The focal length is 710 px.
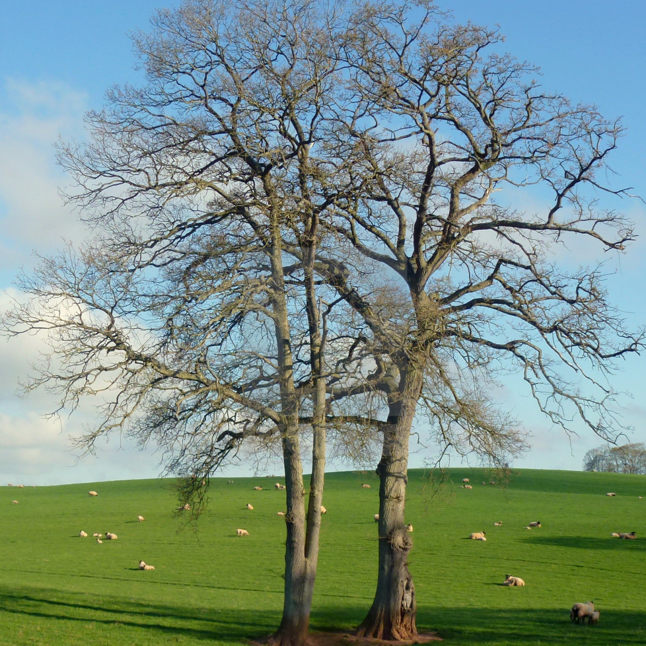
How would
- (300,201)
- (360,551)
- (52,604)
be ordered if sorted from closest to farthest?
(300,201)
(52,604)
(360,551)

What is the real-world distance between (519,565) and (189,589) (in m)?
15.8

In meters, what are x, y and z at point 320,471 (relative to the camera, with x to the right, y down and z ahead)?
(-0.06, 3.89, 18.49)

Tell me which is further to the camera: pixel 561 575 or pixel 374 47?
pixel 561 575

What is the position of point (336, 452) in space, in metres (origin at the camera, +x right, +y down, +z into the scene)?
(0.33, 3.11, 17.08)

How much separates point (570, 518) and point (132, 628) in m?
36.9

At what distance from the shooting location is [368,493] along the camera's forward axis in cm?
6145

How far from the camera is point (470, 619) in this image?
21.7 meters

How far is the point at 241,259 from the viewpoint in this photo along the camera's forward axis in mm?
17765

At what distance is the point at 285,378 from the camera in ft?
59.1

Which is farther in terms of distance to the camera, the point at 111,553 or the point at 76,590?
the point at 111,553

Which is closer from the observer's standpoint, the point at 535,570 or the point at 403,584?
the point at 403,584

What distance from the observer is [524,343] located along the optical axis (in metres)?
19.2

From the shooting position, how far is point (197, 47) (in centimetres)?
1822

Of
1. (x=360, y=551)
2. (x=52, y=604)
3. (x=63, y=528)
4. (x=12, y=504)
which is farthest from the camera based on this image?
(x=12, y=504)

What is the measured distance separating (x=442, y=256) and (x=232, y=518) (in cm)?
3478

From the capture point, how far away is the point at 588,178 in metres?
19.0

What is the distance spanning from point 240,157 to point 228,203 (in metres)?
1.32

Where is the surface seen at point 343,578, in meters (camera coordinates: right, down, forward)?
(0.88, 10.86, 30.15)

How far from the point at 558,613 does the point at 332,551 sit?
15481 millimetres

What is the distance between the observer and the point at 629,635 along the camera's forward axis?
1931cm

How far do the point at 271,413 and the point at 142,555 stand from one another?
24.6 m

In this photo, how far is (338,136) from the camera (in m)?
18.5
